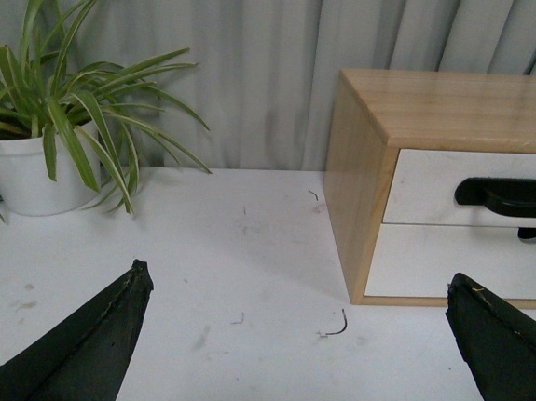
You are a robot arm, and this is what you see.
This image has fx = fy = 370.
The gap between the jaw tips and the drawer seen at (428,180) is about 0.28 meters.
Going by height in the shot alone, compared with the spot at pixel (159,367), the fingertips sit higher.
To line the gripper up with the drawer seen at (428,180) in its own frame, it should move 0.14 meters right and 0.09 meters down.
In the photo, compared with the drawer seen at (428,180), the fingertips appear lower.
